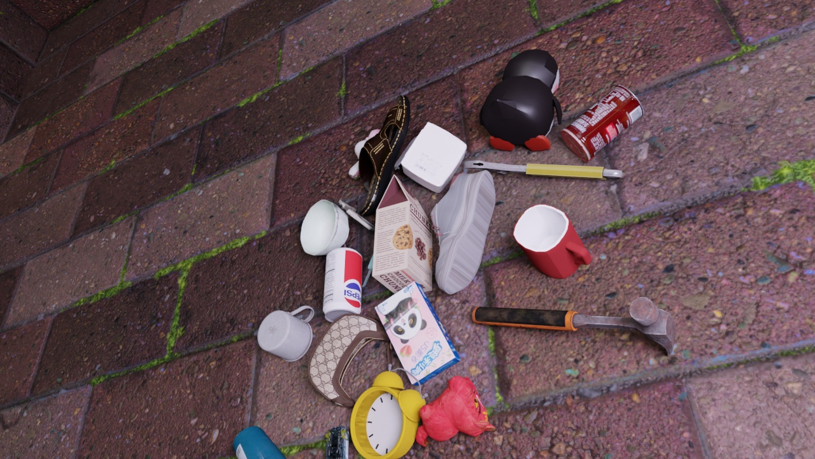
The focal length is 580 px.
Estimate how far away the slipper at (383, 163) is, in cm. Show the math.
Edges: (400, 95), (359, 214)
True size parallel to the image plane ≈ 25.6 cm
Apparent size = √((400 - 359)² + (214 - 95)²) = 126 px
Depth = focal length · true size / apparent size = 580 · 25.6 / 126 = 117.8 cm
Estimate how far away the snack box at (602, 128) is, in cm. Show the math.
Edges: (570, 149), (635, 95)
True size parallel to the image plane ≈ 14.5 cm
Apparent size = √((635 - 570)² + (149 - 95)²) = 85 px
Depth = focal length · true size / apparent size = 580 · 14.5 / 85 = 98.9 cm
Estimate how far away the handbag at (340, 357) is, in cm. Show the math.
Edges: (368, 317), (325, 397)
True size parallel to the image plane ≈ 16.0 cm
Apparent size = √((368 - 325)² + (397 - 317)²) = 91 px
Depth = focal length · true size / apparent size = 580 · 16.0 / 91 = 102.0 cm
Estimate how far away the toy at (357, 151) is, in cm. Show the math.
Edges: (374, 129), (352, 178)
True size parallel to the image plane ≈ 11.8 cm
Apparent size = √((374 - 352)² + (178 - 129)²) = 54 px
Depth = focal length · true size / apparent size = 580 · 11.8 / 54 = 126.7 cm
